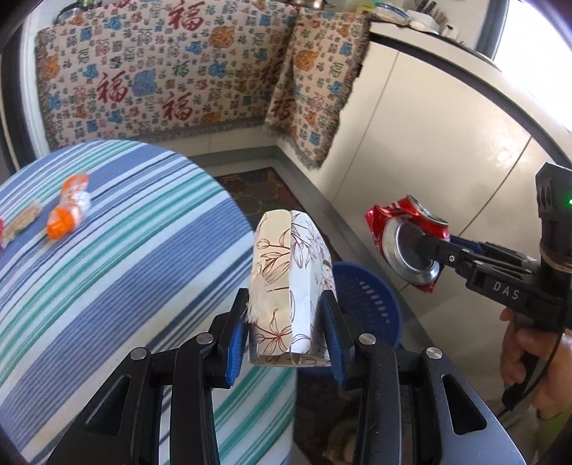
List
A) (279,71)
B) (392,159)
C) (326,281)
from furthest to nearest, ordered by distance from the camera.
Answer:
(279,71), (392,159), (326,281)

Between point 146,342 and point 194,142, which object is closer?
point 146,342

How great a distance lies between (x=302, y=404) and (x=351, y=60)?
1.000m

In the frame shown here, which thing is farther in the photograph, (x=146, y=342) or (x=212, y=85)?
(x=212, y=85)

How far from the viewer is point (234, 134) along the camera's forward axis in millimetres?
887

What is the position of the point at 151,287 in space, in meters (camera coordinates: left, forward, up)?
(0.120, 0.172, -0.049)

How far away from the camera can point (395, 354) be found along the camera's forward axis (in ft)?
0.208

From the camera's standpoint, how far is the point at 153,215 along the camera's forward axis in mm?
223

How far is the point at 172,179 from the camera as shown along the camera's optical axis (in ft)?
0.876

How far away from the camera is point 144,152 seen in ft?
0.954

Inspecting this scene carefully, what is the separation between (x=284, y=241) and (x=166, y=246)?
0.149 meters

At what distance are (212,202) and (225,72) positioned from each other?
2.173 ft

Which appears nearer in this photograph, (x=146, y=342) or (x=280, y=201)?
(x=146, y=342)

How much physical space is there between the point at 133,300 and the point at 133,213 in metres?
0.110

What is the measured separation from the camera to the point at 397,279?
0.647 metres

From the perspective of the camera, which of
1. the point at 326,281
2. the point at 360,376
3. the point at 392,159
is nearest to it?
the point at 360,376

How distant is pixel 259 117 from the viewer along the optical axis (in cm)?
87.0

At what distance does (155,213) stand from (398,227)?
0.243m

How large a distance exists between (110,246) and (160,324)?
0.348ft

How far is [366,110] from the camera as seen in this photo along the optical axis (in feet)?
1.938

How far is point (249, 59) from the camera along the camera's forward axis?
0.632 m

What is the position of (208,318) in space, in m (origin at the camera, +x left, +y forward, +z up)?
(0.064, 0.168, -0.070)

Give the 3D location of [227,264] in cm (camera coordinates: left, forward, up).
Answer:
(5.5, 20.8, -3.0)
